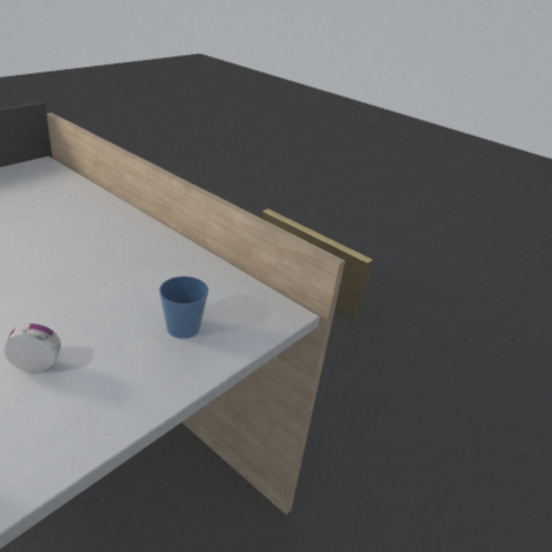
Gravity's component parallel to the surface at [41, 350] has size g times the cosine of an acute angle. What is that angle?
about 0 deg
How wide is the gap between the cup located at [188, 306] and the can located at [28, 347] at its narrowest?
about 7 inches
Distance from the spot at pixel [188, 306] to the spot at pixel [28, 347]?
about 11 inches
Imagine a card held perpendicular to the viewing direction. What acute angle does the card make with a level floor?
about 57 deg
